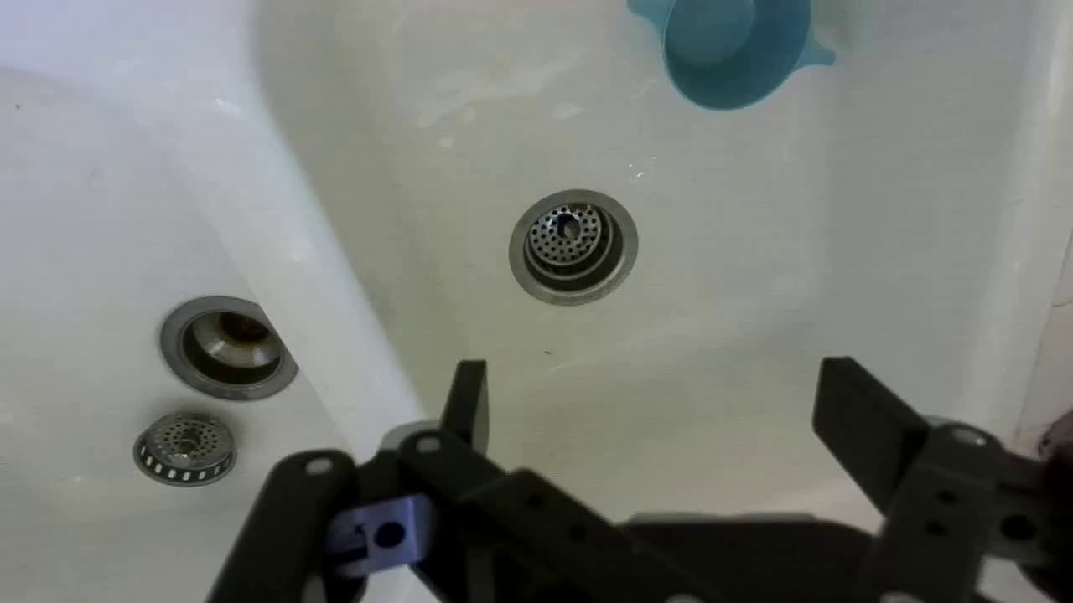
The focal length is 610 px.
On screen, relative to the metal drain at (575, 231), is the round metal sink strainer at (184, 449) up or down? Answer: down
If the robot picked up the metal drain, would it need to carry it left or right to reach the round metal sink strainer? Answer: left
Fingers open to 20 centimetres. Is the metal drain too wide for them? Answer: Nope
